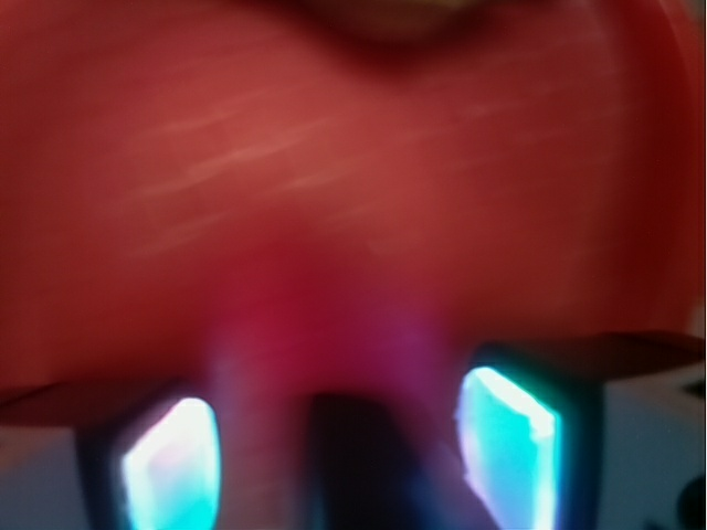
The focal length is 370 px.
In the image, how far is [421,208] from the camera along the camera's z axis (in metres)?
0.069

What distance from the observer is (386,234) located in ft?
0.224

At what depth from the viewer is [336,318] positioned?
6.7cm

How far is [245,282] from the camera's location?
6.4 cm

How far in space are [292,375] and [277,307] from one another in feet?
0.043

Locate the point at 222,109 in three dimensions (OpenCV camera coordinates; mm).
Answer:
(-20, -28, 62)

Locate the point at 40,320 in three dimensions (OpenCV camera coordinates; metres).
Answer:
(-0.051, 0.009, 0.060)

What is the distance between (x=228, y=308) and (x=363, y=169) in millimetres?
35

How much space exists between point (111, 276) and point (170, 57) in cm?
3.9

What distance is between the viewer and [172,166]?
0.060 metres

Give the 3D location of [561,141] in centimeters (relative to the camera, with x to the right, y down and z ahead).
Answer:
(4.6, -2.6, 7.1)

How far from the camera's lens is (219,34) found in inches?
2.37

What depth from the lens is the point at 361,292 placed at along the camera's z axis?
0.219 feet

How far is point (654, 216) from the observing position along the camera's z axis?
7.6 cm

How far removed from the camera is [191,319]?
63 mm

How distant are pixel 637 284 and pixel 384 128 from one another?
65mm
